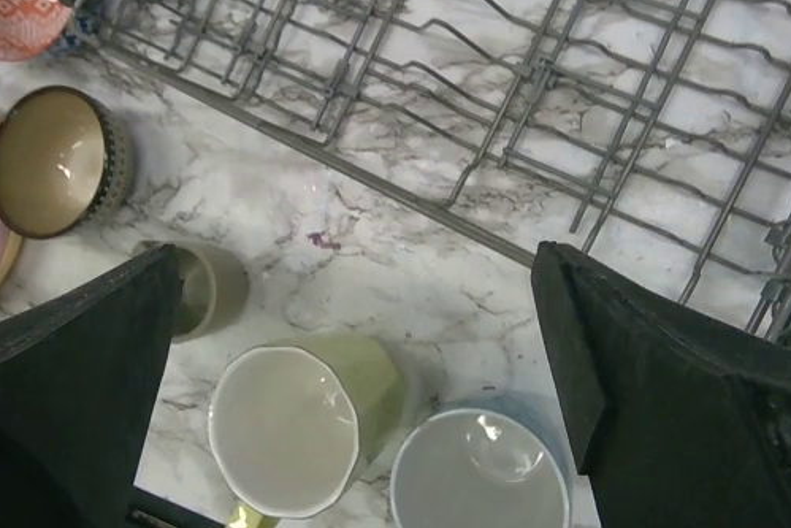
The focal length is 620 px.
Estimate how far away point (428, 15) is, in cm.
42.7
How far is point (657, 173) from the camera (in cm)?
36.8
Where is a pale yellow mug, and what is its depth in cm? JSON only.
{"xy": [306, 409], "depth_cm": 33.6}
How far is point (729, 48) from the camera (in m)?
0.363
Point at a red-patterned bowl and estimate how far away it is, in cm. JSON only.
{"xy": [18, 15], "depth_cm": 52.1}
